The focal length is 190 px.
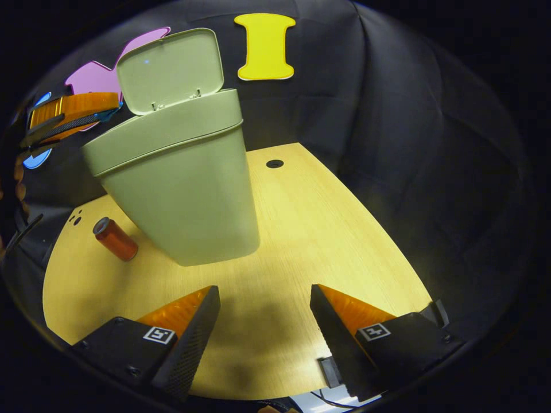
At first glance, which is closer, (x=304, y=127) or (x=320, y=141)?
(x=304, y=127)

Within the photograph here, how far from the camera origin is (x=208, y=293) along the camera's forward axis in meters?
0.121

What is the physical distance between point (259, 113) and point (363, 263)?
513 millimetres

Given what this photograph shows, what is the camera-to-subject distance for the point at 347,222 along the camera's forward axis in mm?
351

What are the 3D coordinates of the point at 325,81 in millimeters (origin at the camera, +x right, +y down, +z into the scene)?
(162, -434, 426)

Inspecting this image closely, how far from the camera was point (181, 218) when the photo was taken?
21.3 cm

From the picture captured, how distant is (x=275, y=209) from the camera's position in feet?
1.301

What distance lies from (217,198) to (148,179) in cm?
8.5

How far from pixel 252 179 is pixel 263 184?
0.146 feet

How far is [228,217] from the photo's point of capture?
235 millimetres

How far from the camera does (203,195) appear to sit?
198 mm

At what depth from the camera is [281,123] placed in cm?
53.7

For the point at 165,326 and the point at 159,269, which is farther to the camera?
the point at 159,269

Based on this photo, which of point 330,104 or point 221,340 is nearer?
point 221,340

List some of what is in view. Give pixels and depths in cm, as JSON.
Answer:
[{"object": "red pop can", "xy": [115, 238], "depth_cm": 27.0}, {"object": "wooden desk", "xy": [307, 229], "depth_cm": 34.8}]

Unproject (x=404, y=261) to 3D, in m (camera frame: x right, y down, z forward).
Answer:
(0.240, 0.110, 0.264)

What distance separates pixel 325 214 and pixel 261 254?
159 mm

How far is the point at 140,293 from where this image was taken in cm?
24.8
